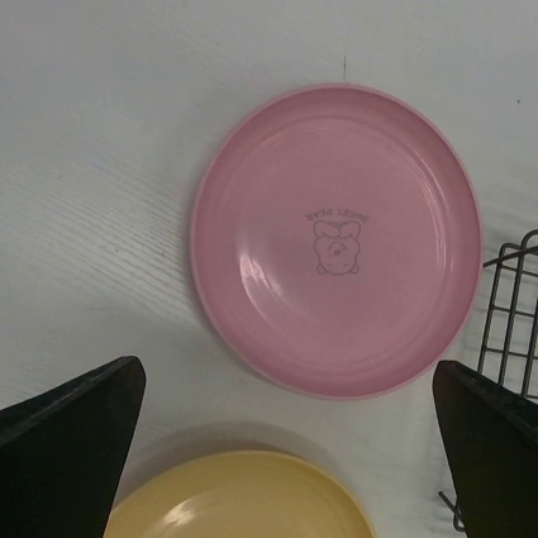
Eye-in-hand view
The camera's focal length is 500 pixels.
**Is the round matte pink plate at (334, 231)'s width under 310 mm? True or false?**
true

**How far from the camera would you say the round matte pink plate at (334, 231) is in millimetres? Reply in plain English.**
332 mm.

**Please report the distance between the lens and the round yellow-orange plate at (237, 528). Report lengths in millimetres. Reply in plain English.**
About 313 mm.

